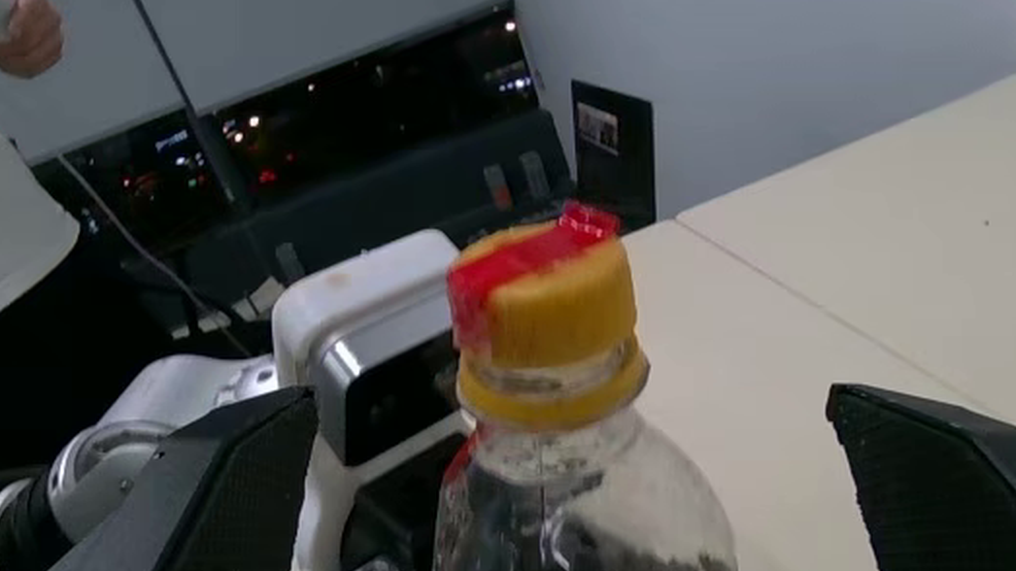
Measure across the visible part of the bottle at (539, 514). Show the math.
Real size: about 4.8 cm
Opposite edges: (437, 526), (713, 496)
Apparent size = sqrt((713 - 437)^2 + (526 - 496)^2) = 278 px
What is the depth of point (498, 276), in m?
0.10
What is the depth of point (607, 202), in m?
1.01
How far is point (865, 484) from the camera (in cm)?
9.6
